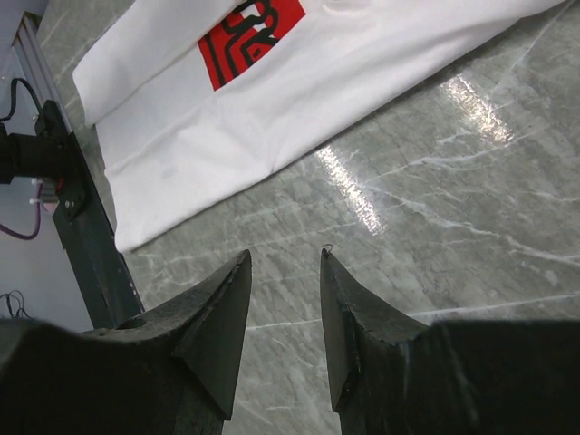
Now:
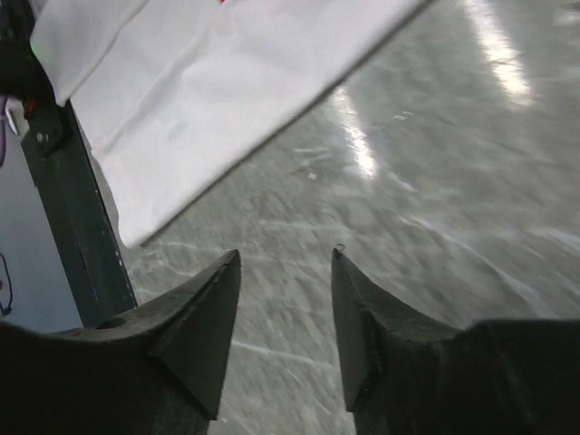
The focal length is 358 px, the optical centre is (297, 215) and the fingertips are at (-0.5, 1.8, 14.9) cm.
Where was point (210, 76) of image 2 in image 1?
[198, 141]
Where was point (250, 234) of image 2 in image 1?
[240, 242]
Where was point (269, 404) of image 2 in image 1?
[264, 378]
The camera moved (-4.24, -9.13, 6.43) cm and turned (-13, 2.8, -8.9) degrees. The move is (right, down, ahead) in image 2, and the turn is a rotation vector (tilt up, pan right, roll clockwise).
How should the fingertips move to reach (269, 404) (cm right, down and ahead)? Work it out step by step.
Same point in image 1: (264, 378)
Lens distortion: small
Without the rotation = (264, 378) rotated by (13, -2.8, 8.9) degrees = (232, 281)
Disparity in y = 281 - 404 = -123 px
Pixels from centre = 281 - 215 = 66 px
Depth = (focal length * move down - pixels from centre * move ahead) / disparity = (358 * (-9.13) - 66 * 6.43) / (-123) = (-3268.54 - 424.38) / (-123) = -3692.92 / (-123) = 30.0 cm
Right of the camera ≈ -2.3 cm
Down from the camera ≈ 16.0 cm
Offset = (right, down, depth) - fingertips = (-2.3, 16.0, 30.0) - (-0.5, 1.8, 14.9) = (-1.8, 14.2, 15.1) cm
Is that point where the fingertips would close? no
